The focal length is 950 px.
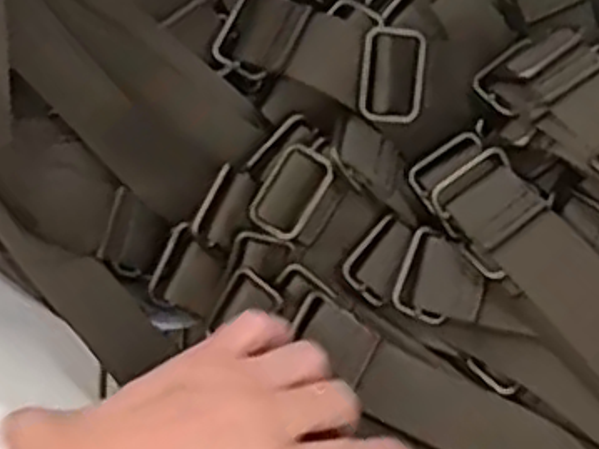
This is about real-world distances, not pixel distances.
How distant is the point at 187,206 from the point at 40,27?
11.0cm

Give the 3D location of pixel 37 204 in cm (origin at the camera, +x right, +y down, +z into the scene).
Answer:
(-12.0, -0.9, 43.9)

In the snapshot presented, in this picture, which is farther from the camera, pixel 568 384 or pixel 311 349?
pixel 568 384

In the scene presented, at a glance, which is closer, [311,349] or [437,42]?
[311,349]

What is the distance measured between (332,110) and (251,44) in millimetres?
51

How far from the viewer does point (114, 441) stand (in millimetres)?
346

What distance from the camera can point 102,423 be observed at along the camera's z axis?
0.354 m

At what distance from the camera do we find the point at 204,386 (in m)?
0.367

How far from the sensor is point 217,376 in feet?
1.217

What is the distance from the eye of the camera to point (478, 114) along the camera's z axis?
0.474 metres

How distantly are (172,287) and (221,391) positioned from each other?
111 millimetres

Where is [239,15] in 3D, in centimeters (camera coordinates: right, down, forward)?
(-2.9, -10.1, 46.4)

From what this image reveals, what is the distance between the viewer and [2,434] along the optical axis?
13.20 inches

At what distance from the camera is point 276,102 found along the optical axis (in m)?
0.472

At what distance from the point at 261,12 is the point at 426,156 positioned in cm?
10.7

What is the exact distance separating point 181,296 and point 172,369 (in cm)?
9.8

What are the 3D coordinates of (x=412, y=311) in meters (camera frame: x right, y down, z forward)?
(0.055, 0.042, 0.457)

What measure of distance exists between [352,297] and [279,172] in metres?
0.070

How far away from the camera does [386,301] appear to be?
466 mm

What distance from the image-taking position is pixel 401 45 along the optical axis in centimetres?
44.7

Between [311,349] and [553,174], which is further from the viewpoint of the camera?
[553,174]
